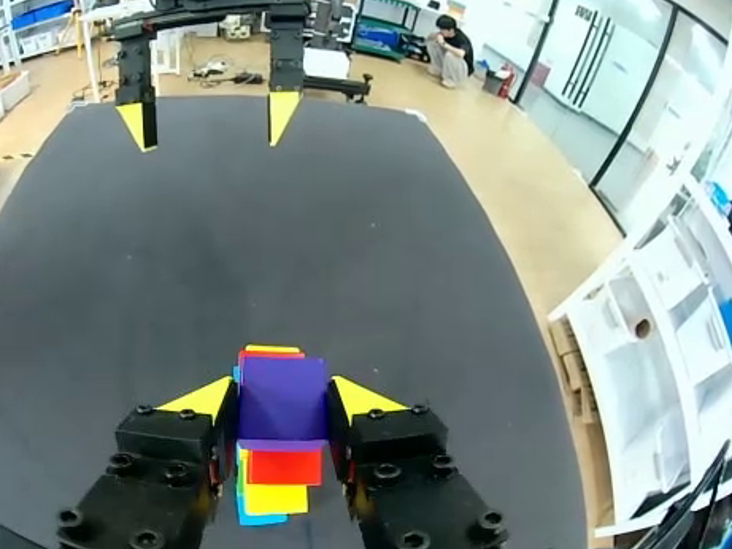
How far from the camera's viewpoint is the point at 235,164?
0.385m

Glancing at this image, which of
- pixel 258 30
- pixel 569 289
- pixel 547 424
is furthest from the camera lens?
pixel 258 30

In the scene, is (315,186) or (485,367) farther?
(315,186)

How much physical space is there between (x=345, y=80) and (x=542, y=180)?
1.816 metres

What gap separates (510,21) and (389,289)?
5221mm

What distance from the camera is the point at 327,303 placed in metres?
0.309

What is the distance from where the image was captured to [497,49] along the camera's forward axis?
3870 mm

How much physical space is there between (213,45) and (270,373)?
12.106ft

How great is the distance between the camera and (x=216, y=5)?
0.454ft

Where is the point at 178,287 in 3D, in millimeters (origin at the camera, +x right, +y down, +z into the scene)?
(-167, 14, 268)

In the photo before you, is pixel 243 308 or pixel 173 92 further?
pixel 173 92

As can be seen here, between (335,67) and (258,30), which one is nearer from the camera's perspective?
(335,67)

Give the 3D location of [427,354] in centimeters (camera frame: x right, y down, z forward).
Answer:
(6.0, 7.5, 30.8)

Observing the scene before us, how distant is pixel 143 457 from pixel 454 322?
0.318 meters

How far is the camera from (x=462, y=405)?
28.8 cm

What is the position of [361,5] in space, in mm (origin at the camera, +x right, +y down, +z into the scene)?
(132, -2988, 2883)

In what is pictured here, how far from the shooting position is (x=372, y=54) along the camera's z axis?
131.15 inches

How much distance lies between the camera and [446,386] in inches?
11.61

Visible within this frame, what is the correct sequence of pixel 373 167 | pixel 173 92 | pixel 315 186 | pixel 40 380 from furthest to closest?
1. pixel 173 92
2. pixel 373 167
3. pixel 315 186
4. pixel 40 380

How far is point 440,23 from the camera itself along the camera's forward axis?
2808 millimetres

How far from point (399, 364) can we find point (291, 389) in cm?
20.3

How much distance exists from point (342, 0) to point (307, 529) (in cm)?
256.8

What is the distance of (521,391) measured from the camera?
315mm
